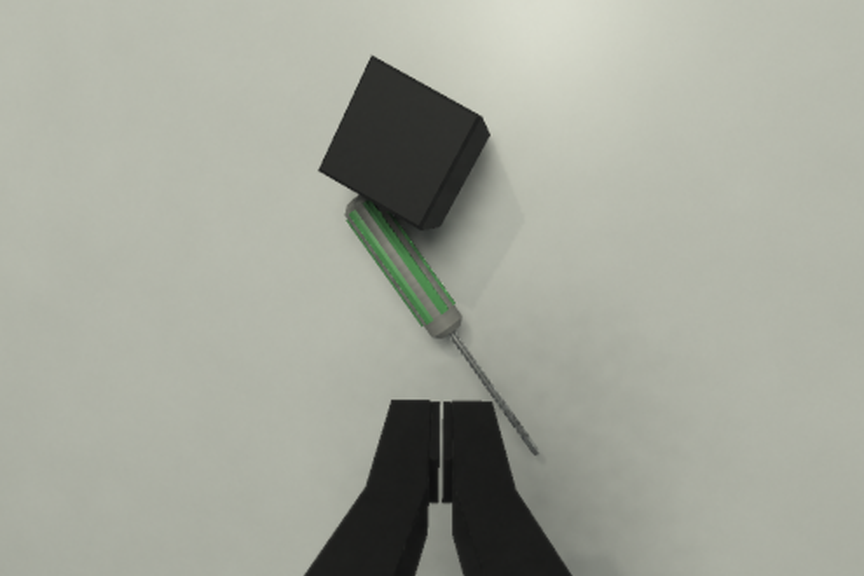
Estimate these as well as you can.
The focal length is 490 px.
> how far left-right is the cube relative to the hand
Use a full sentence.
To be in line with the cube, the fingertips should slide 0.6 inches to the left.
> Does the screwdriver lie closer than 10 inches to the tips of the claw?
yes
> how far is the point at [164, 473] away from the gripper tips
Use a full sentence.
The Euclidean distance from the gripper fingertips to the point at [164, 473] is 10.3 inches.
